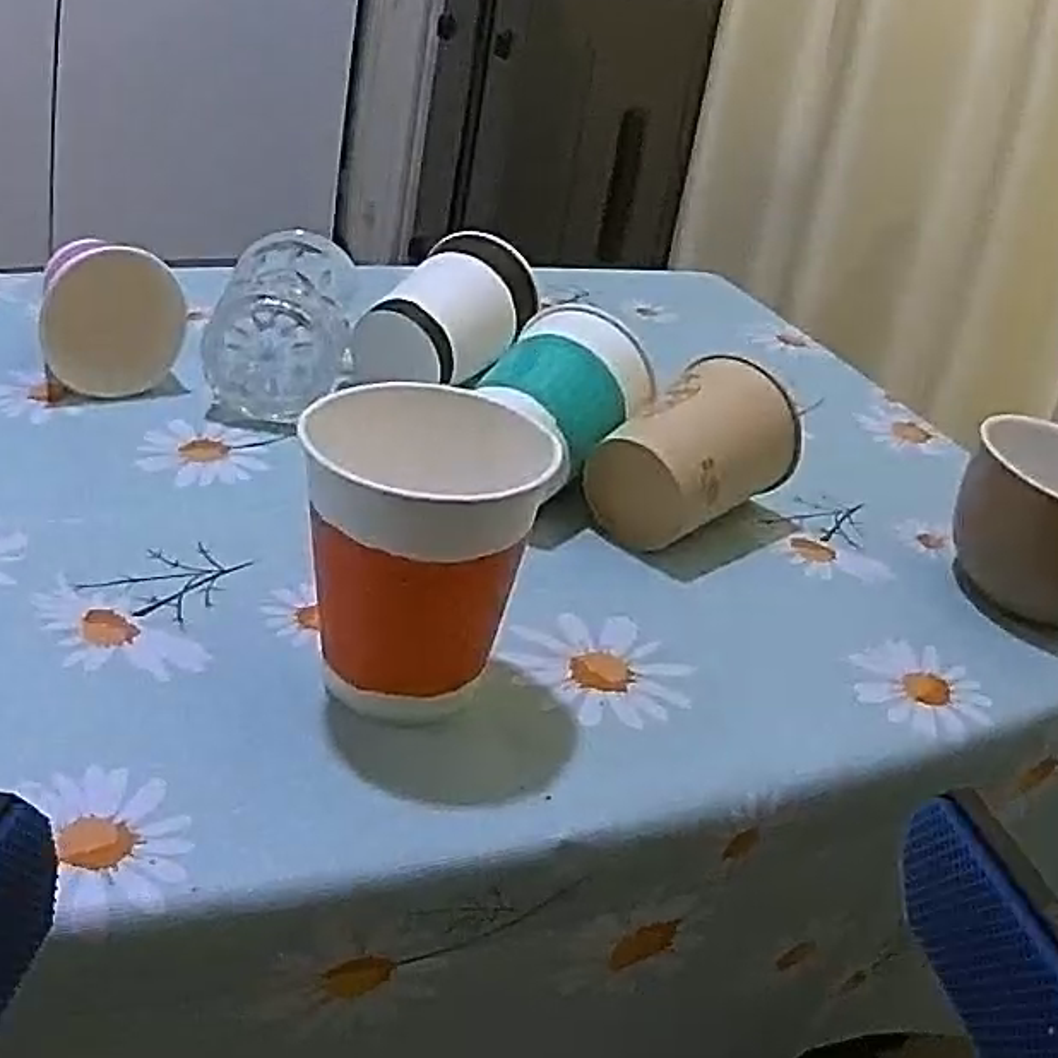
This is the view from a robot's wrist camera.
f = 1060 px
longest extent of the orange-banded paper cup at (427, 543) - 4.1 inches.
the orange-banded paper cup at (427, 543) depth (from camera) - 11.5 inches.
lens-to-mug at (1055, 512) distance - 15.8 inches.
the orange-banded paper cup at (427, 543) - width - 2.5 inches.
